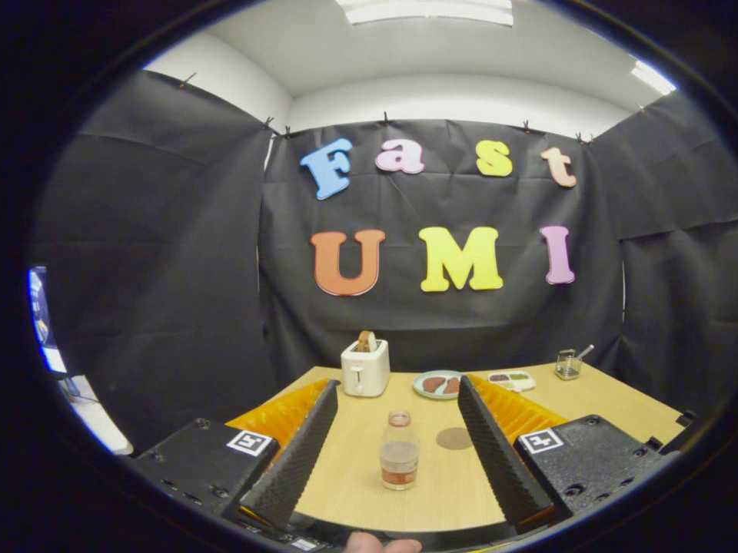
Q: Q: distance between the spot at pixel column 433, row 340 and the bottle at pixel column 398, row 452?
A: Roughly 71.7 centimetres.
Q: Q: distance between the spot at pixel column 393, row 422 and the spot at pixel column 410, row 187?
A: Roughly 105.6 centimetres.
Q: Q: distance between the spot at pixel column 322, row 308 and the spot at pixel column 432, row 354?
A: Roughly 50.2 centimetres.
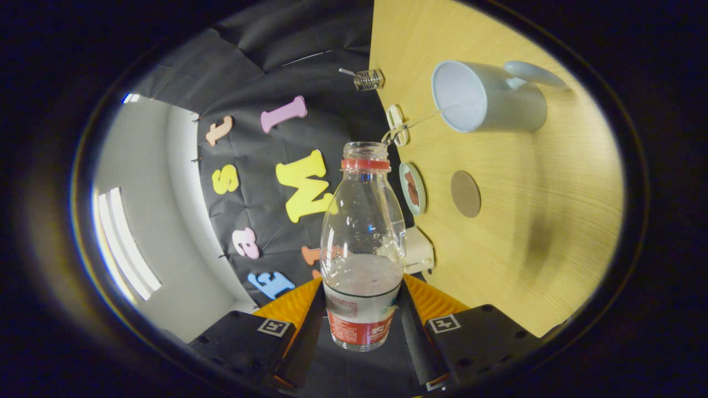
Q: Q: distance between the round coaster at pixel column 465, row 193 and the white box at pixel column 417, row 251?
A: Roughly 31.4 centimetres.
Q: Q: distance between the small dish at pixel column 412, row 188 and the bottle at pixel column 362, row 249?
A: Roughly 52.4 centimetres.
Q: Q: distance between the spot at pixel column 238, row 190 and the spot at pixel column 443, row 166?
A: Roughly 113.8 centimetres.
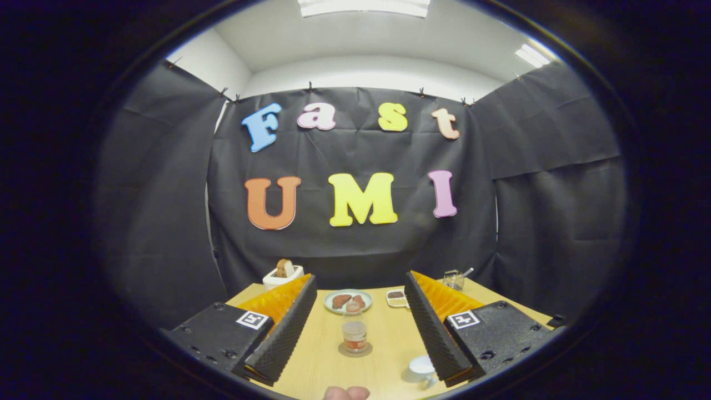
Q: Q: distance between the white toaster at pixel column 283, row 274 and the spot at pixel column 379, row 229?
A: Roughly 52.3 centimetres.
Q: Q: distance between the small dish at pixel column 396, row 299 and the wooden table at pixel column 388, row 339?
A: Roughly 27.2 centimetres.
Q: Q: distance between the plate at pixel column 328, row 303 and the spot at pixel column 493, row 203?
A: Roughly 120.1 centimetres.
